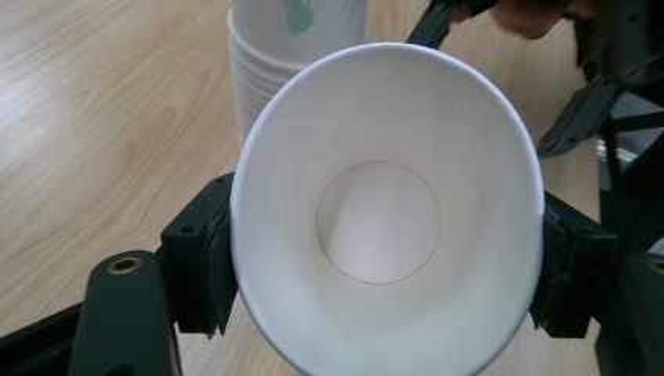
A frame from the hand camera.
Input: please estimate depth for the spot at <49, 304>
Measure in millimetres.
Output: 184 millimeters
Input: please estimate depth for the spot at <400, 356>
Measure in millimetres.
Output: 80 millimeters
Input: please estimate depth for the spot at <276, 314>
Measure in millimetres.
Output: 80 millimeters
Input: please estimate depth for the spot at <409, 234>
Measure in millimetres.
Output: 123 millimeters
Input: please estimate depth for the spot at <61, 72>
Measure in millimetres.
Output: 268 millimeters
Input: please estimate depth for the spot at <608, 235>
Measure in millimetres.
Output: 67 millimeters
